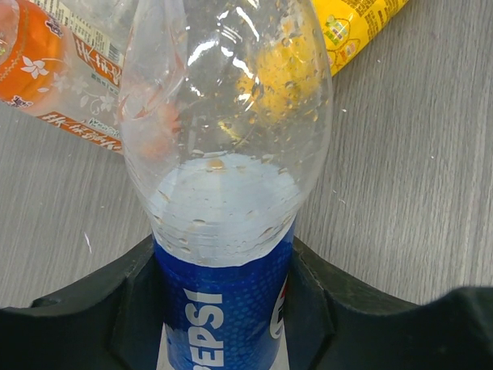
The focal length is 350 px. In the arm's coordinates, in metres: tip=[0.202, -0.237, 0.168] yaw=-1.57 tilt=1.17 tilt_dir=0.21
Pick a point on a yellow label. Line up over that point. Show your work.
Yellow label: at (353, 19)
Spot straight below the gripper: (304, 259)
Error right in the picture ≈ 0.058 m
Error up in the picture ≈ 0.163 m
Picture right, in the arm's axes = (cos(yaw), sin(yaw)) = (cos(-1.57), sin(-1.57)) = (0.001, -1.000)
Picture up, in the arm's axes = (-sin(yaw), cos(yaw)) = (1.000, 0.001)
Move = error right × picture right + error up × picture up = 0.058 × (0.001, -1.000) + 0.163 × (1.000, 0.001) = (0.163, -0.058) m
Goal = tip + move = (0.202, -0.237) + (0.163, -0.058) = (0.365, -0.295) m
Length of the move = √(0.163² + (-0.058)²) = 0.173 m
Lined up already (within 0.02 m)? 0.173 ≥ 0.02, so no
